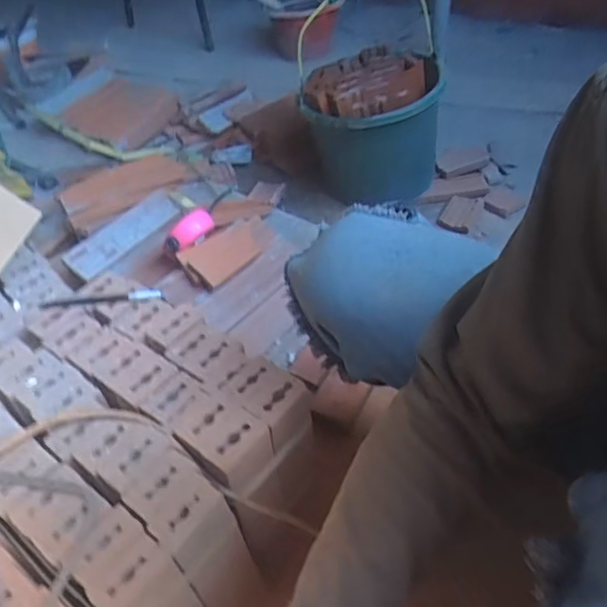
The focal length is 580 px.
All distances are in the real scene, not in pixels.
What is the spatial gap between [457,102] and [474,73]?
145 mm

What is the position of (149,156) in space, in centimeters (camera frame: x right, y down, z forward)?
(-34.2, -32.5, 128.9)

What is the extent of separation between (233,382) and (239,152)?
2.840 feet

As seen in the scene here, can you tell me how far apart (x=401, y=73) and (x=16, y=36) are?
4.039ft

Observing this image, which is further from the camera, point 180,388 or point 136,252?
point 136,252

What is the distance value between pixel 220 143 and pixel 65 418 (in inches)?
38.29

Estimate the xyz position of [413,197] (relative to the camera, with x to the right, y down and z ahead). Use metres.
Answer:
(0.233, -0.225, 1.233)

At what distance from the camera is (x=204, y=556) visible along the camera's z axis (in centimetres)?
50.7

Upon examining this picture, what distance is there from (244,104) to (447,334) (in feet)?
3.99

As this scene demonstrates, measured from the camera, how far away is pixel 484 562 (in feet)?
2.02

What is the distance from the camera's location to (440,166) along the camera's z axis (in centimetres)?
127.7

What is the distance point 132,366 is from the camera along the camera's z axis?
0.64 metres

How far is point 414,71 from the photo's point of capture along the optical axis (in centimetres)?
105.8

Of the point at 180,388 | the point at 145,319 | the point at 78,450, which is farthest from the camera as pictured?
the point at 145,319

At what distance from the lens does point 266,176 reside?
1.31 metres

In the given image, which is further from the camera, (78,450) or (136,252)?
(136,252)

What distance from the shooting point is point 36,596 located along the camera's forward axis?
469mm

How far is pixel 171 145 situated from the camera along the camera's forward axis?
1435mm

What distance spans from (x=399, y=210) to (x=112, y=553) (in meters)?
0.39

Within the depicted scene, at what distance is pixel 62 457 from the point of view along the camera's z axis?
56.1 centimetres

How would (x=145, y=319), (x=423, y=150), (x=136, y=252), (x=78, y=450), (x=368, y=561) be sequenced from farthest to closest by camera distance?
(x=423, y=150) → (x=136, y=252) → (x=145, y=319) → (x=78, y=450) → (x=368, y=561)

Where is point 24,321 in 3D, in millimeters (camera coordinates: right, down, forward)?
(-345, 23, 717)

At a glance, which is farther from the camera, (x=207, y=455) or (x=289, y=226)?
(x=289, y=226)
